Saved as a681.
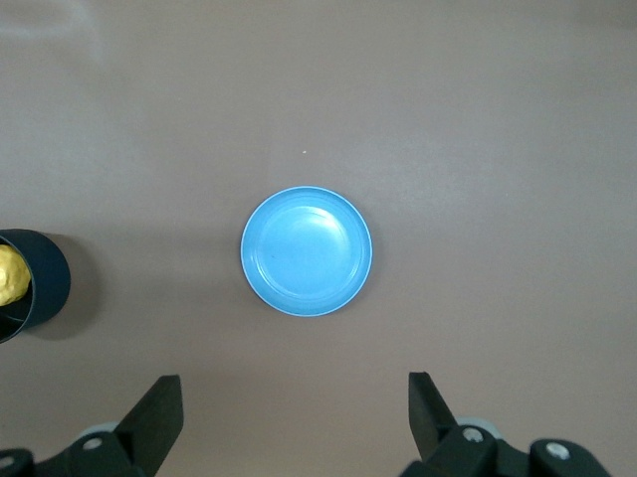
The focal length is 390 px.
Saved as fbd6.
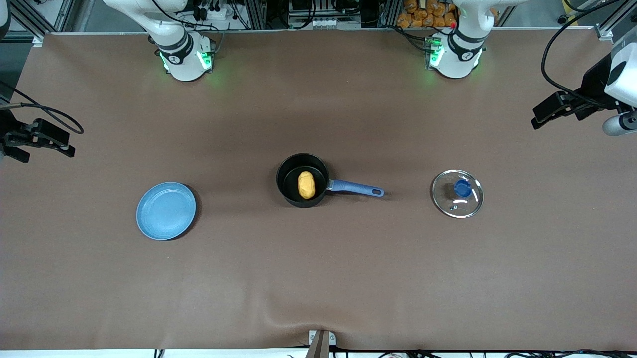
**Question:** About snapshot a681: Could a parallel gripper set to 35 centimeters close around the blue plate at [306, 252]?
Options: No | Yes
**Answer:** Yes

